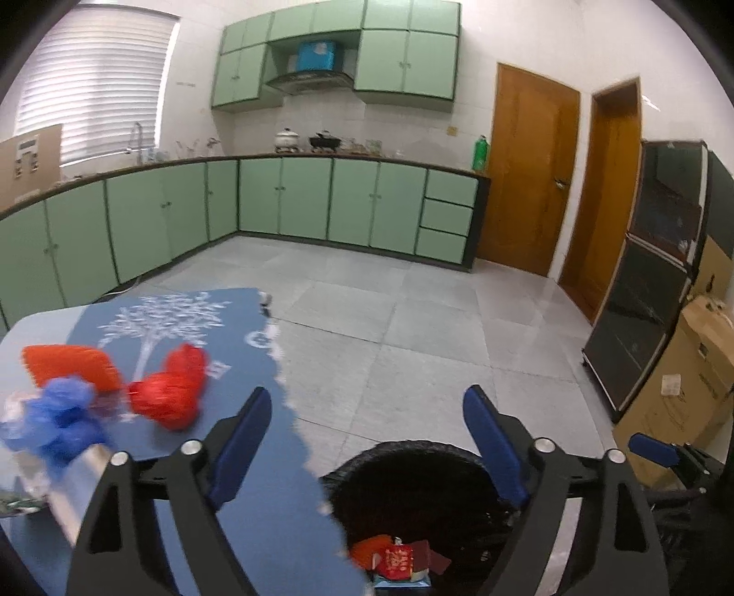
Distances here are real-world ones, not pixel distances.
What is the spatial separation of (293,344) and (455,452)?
0.83m

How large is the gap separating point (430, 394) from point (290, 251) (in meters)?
1.59

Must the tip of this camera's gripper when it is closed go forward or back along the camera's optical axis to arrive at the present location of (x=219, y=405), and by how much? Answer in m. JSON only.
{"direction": "forward", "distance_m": 0.085}

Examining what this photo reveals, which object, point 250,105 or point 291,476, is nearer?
point 291,476

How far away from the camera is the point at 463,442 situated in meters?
0.76

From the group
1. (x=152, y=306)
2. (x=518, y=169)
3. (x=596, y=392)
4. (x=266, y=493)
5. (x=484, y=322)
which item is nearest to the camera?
(x=266, y=493)

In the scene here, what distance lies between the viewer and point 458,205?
1.83m

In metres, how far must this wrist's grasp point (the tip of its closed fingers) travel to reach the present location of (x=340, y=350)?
0.99

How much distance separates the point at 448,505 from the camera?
425 millimetres

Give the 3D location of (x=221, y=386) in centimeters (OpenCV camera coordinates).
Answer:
(-13.8, 7.1, 23.5)

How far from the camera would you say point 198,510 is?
1.77 inches

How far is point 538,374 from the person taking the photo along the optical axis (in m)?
1.06

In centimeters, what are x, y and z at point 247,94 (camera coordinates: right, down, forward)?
(-108.0, -197.5, 180.3)

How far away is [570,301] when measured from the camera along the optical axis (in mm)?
1884

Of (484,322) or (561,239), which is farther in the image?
(561,239)

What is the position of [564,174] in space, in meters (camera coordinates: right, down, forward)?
(1.807, -1.254, 1.862)

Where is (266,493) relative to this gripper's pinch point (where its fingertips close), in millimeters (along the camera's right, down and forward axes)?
(-70, 92, 27)

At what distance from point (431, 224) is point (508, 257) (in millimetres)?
959

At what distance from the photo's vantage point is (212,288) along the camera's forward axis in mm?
1453

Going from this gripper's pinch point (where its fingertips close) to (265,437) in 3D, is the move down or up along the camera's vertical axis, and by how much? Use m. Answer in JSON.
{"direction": "down", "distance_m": 0.066}

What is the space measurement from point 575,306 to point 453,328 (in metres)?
1.35

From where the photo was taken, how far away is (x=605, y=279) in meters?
1.62

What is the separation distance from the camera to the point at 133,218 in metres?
1.22

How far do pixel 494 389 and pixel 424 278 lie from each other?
3.385 ft

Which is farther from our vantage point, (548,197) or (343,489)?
(548,197)

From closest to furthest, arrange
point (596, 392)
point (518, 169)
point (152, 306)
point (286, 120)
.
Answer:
1. point (152, 306)
2. point (596, 392)
3. point (518, 169)
4. point (286, 120)

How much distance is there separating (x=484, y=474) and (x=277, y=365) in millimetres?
376
